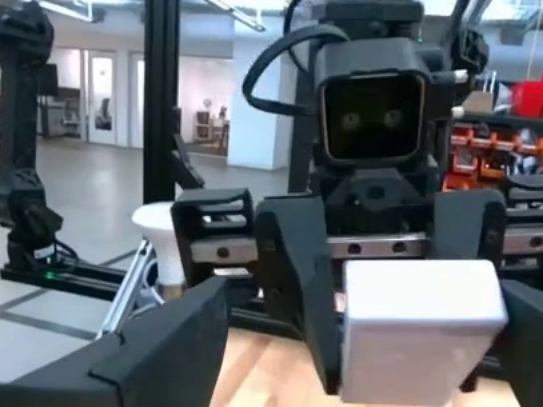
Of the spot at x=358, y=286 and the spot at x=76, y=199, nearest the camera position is the spot at x=358, y=286.
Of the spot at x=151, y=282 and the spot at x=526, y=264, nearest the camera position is the spot at x=526, y=264.
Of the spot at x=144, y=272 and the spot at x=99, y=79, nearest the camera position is the spot at x=144, y=272.
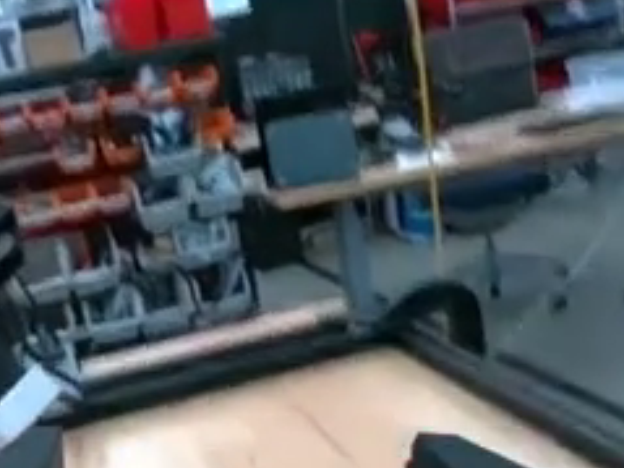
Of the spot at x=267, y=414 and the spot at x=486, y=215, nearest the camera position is the spot at x=267, y=414.
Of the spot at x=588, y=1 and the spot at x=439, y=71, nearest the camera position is the spot at x=439, y=71.
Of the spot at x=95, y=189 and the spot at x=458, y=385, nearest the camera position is the spot at x=458, y=385.
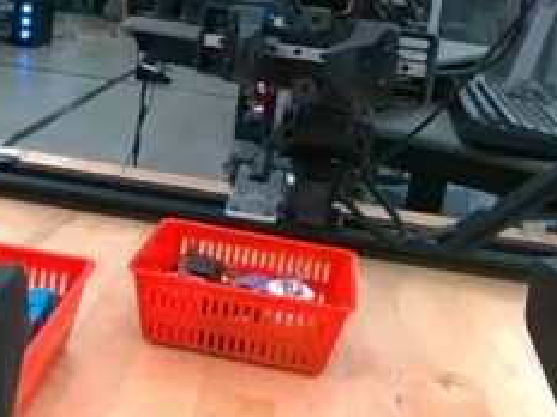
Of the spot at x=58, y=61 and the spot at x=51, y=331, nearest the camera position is the spot at x=51, y=331.
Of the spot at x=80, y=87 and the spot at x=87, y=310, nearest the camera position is the spot at x=87, y=310.
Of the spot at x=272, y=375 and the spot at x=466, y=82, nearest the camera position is the spot at x=272, y=375.
